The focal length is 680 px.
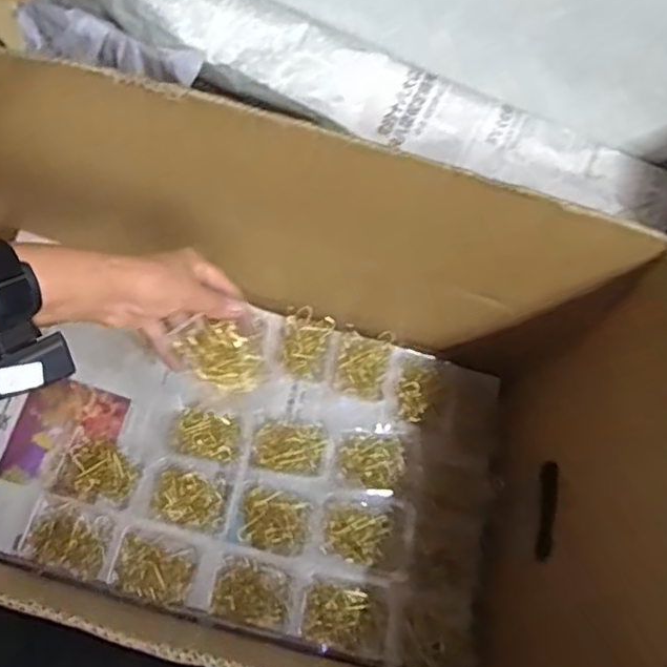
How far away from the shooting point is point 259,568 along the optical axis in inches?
25.37

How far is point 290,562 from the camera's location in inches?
25.79

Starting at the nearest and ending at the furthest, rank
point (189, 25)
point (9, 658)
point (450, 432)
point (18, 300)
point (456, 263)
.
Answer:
point (18, 300) → point (9, 658) → point (189, 25) → point (456, 263) → point (450, 432)

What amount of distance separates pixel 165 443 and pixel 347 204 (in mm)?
295

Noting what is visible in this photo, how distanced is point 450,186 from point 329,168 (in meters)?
0.090

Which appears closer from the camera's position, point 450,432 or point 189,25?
point 189,25

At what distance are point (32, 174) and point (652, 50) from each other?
518mm

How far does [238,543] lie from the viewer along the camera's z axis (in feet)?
2.121

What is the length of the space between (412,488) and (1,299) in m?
0.452

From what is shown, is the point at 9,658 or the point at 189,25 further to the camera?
the point at 189,25

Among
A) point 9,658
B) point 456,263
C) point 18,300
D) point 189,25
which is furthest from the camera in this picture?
point 456,263

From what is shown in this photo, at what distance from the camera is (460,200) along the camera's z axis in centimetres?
52.9

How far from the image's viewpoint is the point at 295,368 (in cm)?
72.1

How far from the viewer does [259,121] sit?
478 millimetres

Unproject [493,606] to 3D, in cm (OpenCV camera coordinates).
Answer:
(14.7, 26.0, 68.8)

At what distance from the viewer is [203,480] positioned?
66.0 cm

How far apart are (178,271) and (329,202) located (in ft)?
0.500

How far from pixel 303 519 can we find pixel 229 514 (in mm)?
72

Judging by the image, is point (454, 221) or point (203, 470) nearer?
point (454, 221)

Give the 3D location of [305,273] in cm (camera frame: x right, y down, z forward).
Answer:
(-3.1, -6.1, 68.3)

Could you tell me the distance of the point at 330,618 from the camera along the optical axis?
64.0 cm

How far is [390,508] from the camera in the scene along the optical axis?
2.248ft

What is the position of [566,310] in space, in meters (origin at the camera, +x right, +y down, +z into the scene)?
(0.211, -0.022, 0.664)
